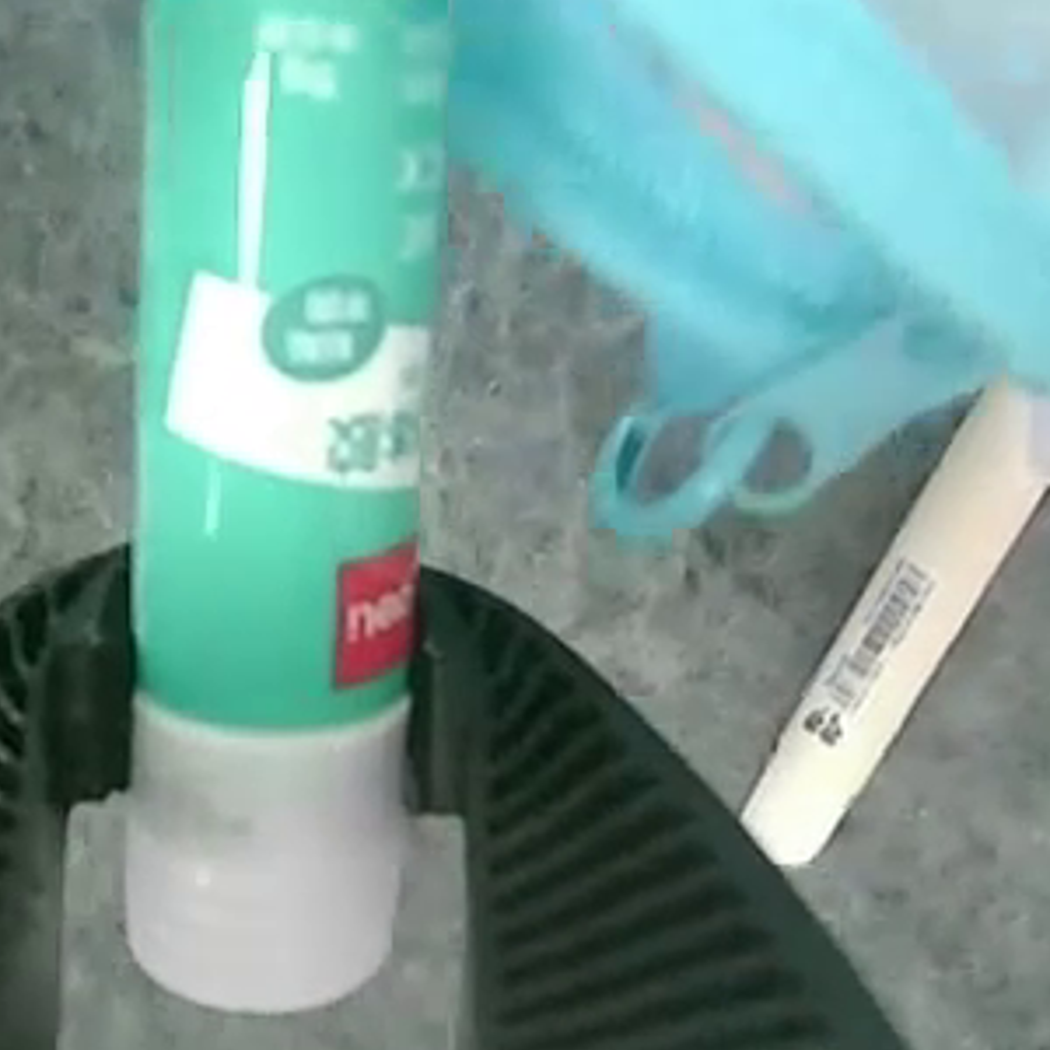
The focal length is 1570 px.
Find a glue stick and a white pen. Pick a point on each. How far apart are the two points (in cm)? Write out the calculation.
Glue stick: at (274, 393), depth ≈ 10.4 cm
White pen: at (936, 603), depth ≈ 20.7 cm
Offset in the image plane ≈ 8.6 cm
Depth offset = 20.7 - 10.4 = 10.3 cm
Distance = sqrt(offset in the image plane^2 + depth offset^2) = sqrt(8.6^2 + 10.3^2) = 13.4 cm
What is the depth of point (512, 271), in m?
0.198
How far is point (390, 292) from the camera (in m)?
0.105
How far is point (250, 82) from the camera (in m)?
0.098
